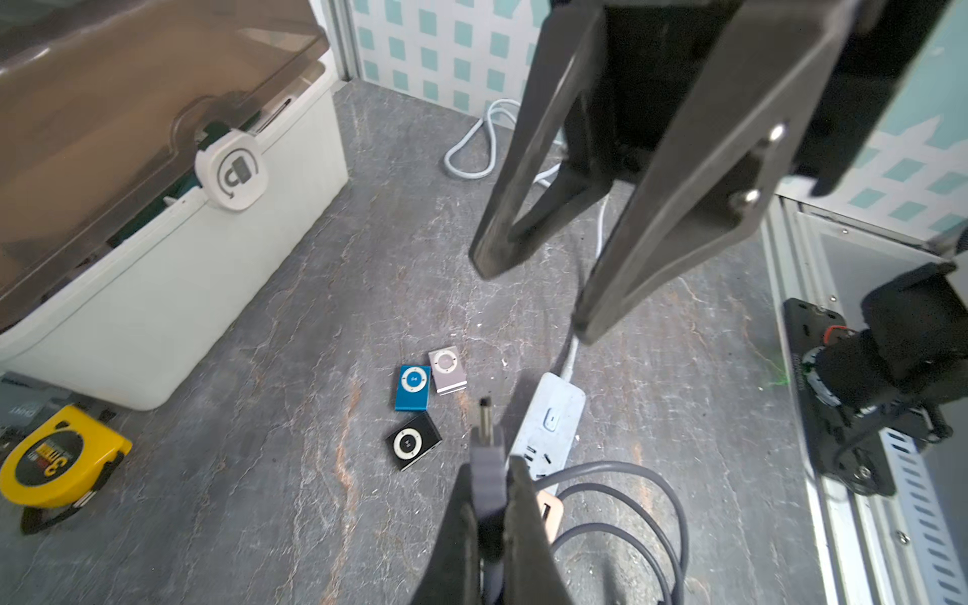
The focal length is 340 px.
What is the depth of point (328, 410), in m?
0.302
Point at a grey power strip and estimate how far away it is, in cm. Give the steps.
Position in the image: (546, 435)
Edge pixels: (524, 418), (573, 439)
Size in pixels = √((573 - 524)² + (439 - 418)²) = 53 px
Real size ≈ 4.5 cm
Depth = focal length · real size / size in pixels = 340 · 4.5 / 53 = 28.9 cm
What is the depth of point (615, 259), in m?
0.085
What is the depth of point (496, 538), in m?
0.072
